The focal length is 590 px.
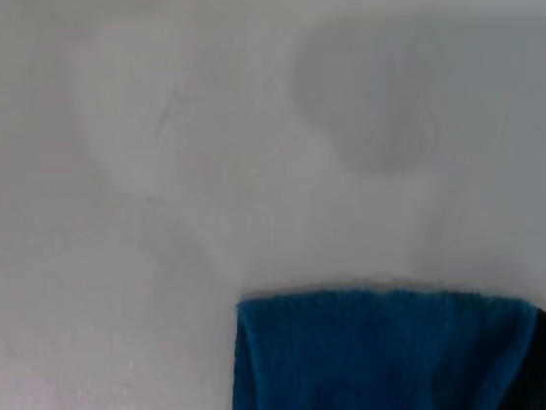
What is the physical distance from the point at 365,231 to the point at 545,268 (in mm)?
70

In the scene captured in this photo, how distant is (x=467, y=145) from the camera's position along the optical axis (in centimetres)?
22.5

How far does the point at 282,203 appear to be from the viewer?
0.218 m

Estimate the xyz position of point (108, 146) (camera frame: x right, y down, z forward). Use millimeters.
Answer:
(-59, -21, 211)

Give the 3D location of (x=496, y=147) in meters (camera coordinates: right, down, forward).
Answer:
(0.084, -0.022, 0.226)

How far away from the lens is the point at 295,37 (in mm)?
218

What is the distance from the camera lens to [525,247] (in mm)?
227

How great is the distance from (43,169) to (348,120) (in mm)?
111

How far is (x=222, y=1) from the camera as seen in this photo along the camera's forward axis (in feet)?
0.704

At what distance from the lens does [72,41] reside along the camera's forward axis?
0.684 feet

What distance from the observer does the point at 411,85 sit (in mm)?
222

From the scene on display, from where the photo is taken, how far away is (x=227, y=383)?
0.712 feet

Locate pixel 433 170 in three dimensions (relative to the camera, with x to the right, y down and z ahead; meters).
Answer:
(0.060, -0.013, 0.223)

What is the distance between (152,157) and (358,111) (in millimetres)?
78

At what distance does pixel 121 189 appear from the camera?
0.695 feet

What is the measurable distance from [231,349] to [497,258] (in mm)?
105

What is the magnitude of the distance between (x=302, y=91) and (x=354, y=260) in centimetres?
6.6

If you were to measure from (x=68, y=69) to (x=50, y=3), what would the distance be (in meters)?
0.023
